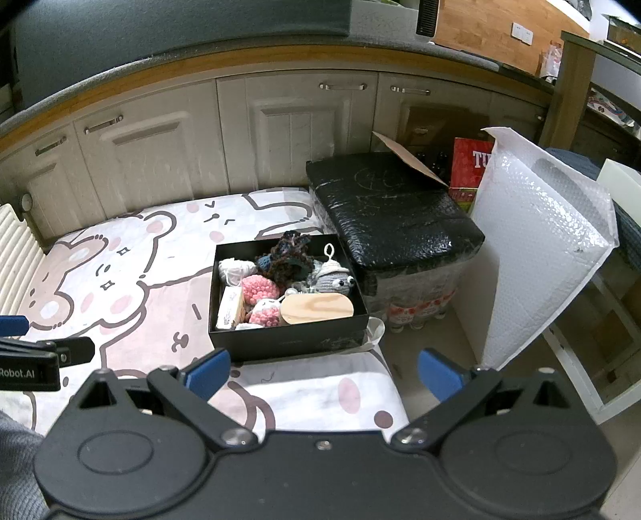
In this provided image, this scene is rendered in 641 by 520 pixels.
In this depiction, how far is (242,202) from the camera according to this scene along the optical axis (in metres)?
0.655

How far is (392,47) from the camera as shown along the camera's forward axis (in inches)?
18.59

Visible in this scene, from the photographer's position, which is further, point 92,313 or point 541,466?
point 92,313

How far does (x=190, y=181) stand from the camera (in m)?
0.625

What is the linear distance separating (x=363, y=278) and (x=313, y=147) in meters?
0.381

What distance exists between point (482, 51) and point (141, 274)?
161.4 cm

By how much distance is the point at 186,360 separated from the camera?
0.367 metres

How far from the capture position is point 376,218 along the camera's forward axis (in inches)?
19.15

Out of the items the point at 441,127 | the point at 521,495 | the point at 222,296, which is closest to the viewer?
the point at 521,495

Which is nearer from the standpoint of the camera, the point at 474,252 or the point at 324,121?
the point at 474,252

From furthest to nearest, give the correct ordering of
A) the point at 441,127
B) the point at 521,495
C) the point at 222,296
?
the point at 441,127, the point at 222,296, the point at 521,495

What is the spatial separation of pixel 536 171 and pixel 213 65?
0.619 metres

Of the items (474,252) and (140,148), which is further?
(140,148)

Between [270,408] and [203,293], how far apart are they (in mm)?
229

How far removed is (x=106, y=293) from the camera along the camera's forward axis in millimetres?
446

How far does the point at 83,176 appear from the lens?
1.673 feet

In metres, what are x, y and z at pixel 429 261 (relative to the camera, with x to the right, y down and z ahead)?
(0.159, -0.023, 0.444)

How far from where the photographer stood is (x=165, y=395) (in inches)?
2.66

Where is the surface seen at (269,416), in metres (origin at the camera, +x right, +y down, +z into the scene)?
(-0.068, 0.165, 0.320)

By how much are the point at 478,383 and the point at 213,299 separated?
0.359m

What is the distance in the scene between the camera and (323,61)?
487 mm

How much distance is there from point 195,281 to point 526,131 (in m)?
1.020

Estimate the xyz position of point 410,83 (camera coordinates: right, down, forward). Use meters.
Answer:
(0.193, -0.452, 0.569)
